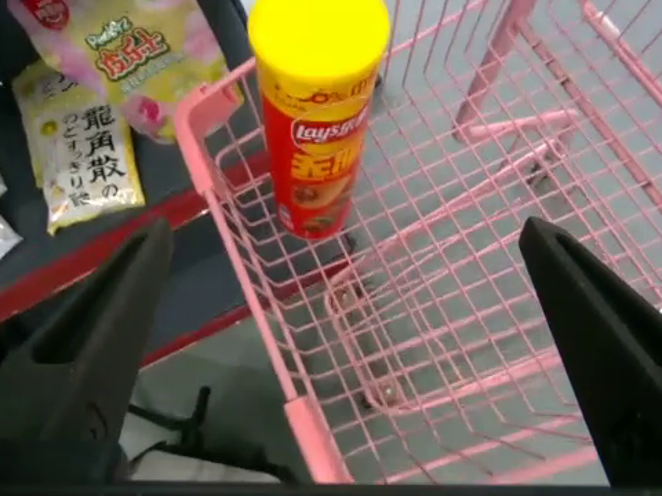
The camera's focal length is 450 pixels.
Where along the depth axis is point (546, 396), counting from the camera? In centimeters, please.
91.0 centimeters or so.

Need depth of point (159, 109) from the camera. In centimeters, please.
Roughly 51.4 centimeters.

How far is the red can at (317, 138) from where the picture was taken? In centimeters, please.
25.7 centimeters or so.

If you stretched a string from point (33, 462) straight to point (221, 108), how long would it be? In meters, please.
I'd say 0.318 meters.

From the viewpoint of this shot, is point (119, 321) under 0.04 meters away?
No.

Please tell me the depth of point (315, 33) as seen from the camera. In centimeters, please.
I'd say 21.5 centimeters.

